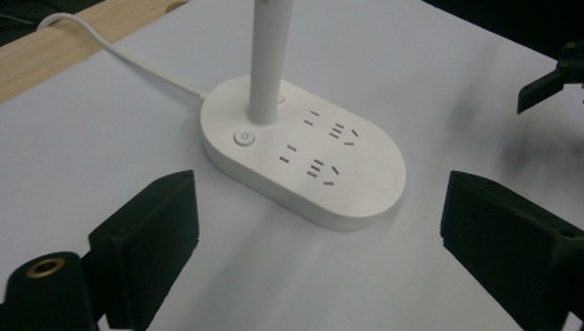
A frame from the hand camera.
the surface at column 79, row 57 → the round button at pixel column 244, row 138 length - 24.1 cm
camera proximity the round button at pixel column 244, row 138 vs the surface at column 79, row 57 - the round button at pixel column 244, row 138
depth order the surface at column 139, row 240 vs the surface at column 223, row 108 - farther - the surface at column 223, row 108
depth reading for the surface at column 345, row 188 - 22.5 cm
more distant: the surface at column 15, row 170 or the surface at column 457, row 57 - the surface at column 457, row 57
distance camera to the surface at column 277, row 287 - 21.1 cm
